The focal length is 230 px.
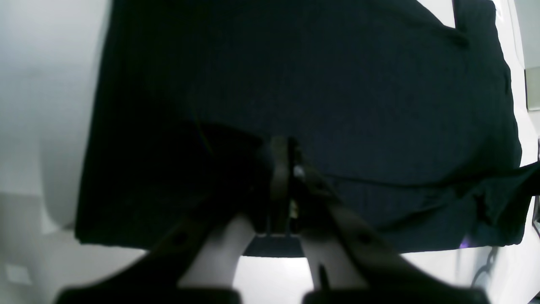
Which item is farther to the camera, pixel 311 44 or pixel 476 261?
pixel 476 261

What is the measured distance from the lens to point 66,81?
144mm

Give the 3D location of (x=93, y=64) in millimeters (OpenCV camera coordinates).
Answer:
(-121, -60, 151)

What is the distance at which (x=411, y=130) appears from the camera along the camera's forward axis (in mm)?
298

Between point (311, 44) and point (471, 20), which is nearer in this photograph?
point (311, 44)

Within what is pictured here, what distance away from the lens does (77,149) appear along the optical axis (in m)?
0.147

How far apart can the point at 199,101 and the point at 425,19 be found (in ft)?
1.090

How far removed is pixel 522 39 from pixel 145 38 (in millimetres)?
786

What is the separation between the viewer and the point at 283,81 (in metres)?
0.216

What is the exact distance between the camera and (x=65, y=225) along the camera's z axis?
0.143 meters

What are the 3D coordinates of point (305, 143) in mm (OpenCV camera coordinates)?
(30, -10, 225)

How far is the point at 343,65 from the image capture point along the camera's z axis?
0.248 m

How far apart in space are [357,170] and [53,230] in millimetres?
259

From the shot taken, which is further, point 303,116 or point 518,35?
point 518,35

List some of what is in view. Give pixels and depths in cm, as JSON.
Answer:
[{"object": "T-shirt", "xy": [320, 84], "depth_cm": 23.5}]

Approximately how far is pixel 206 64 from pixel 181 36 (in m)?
0.027

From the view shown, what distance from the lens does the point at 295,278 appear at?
0.733 feet

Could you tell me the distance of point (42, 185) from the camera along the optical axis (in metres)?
0.138
